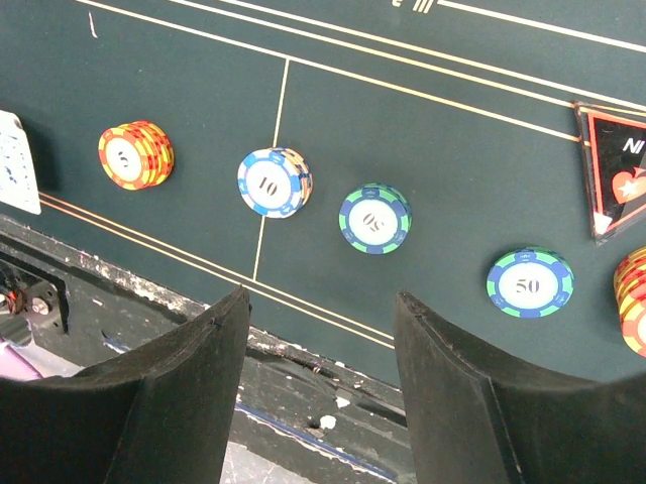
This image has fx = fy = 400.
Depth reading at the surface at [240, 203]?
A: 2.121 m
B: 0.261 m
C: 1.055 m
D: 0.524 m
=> B
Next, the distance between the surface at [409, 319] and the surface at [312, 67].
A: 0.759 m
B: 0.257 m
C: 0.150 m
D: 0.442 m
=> C
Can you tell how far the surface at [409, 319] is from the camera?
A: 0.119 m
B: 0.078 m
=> A
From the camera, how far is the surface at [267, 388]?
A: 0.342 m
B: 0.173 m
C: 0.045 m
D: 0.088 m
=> A
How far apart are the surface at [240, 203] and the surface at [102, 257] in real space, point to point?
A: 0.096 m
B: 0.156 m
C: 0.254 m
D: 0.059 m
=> B
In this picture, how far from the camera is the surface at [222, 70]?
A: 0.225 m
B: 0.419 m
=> A
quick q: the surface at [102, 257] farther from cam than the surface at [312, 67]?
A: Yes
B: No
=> A
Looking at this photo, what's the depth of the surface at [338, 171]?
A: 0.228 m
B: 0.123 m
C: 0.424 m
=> A
